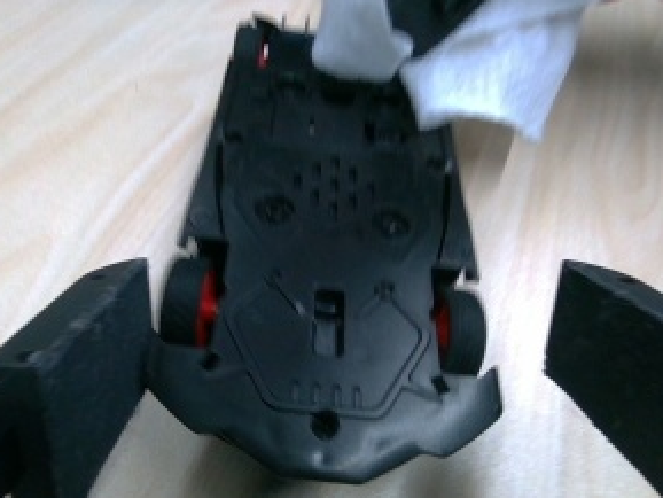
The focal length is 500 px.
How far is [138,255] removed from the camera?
14.2 centimetres

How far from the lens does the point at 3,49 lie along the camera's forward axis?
0.625 ft

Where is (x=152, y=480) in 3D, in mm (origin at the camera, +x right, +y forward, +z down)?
(-40, 108, 52)

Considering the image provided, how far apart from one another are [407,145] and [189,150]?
3.23 inches

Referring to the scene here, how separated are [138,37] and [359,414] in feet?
0.62

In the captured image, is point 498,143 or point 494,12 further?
point 498,143

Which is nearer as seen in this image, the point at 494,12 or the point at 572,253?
the point at 494,12

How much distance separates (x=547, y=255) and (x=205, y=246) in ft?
0.37

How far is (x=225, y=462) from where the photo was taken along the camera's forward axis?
0.370 feet

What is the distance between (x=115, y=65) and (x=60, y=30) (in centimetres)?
3.5

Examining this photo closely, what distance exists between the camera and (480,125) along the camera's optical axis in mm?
194

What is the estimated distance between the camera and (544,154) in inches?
7.39

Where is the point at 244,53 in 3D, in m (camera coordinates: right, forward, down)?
(-0.025, 0.139, -0.055)

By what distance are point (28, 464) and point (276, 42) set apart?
0.12m

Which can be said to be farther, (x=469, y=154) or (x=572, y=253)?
(x=469, y=154)

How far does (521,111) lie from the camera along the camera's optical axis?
0.457ft

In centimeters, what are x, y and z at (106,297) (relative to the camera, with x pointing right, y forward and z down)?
(-3.4, 7.2, 0.7)

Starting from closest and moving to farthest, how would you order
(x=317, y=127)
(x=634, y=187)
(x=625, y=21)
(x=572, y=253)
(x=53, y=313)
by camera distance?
(x=53, y=313)
(x=317, y=127)
(x=572, y=253)
(x=634, y=187)
(x=625, y=21)

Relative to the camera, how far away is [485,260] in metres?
0.15

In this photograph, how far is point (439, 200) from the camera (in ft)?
0.35

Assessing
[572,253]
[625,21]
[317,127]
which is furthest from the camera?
[625,21]

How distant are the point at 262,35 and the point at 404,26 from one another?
4.4 cm

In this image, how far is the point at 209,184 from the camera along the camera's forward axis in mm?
102
